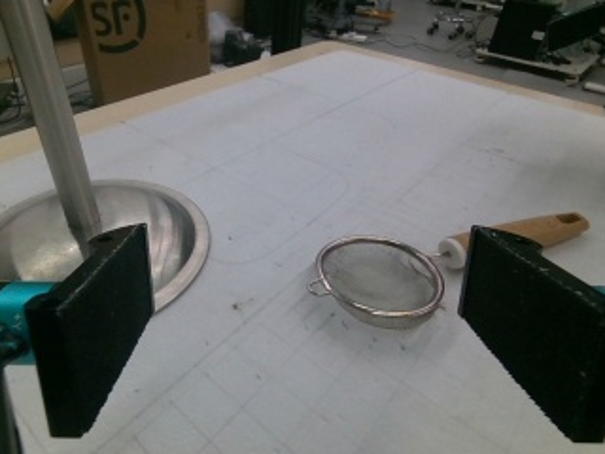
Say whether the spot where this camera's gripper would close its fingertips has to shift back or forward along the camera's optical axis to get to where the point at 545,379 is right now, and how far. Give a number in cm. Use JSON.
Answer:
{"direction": "back", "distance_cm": 3.7}

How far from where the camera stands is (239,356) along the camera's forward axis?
198 millimetres

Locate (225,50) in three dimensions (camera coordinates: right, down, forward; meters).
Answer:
(-0.437, -1.002, 2.292)

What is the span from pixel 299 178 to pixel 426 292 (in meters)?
0.138

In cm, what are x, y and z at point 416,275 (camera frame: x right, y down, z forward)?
(6.9, 2.9, 25.7)

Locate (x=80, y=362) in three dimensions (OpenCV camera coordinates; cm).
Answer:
(-3.8, 2.3, 6.6)

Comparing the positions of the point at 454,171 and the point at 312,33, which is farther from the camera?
the point at 312,33

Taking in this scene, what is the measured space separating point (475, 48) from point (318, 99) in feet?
10.189

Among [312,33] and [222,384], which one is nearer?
[222,384]

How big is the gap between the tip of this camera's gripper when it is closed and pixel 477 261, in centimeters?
4.3

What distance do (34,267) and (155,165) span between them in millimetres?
134

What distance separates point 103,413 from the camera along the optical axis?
0.167 m

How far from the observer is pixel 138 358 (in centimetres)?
18.9

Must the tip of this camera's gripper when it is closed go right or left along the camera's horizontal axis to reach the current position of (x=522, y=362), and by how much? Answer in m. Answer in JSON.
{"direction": "right", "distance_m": 0.043}

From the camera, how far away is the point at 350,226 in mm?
290

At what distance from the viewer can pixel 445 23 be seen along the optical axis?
11.769ft

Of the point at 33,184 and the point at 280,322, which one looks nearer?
the point at 280,322

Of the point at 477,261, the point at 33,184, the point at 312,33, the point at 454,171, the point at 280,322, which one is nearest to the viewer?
the point at 477,261

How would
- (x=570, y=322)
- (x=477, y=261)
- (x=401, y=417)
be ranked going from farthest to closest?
(x=401, y=417) > (x=477, y=261) > (x=570, y=322)

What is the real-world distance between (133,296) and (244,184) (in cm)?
23.5

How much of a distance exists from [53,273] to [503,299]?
8.81 inches

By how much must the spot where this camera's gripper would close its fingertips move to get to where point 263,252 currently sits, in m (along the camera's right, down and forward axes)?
(-0.025, 0.009, 0.145)

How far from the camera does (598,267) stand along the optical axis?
0.924 feet

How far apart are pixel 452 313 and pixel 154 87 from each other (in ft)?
5.947

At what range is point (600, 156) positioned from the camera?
1.366ft

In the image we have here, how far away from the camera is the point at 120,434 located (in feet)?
0.530

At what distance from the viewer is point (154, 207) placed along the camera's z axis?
0.278 m
